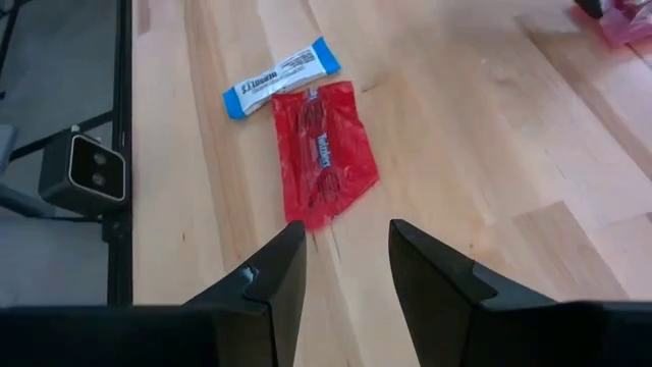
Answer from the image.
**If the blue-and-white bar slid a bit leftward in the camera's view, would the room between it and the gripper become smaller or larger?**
Larger.

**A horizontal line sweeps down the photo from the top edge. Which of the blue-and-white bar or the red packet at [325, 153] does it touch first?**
The blue-and-white bar.

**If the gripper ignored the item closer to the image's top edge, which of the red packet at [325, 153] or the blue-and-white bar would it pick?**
The red packet.

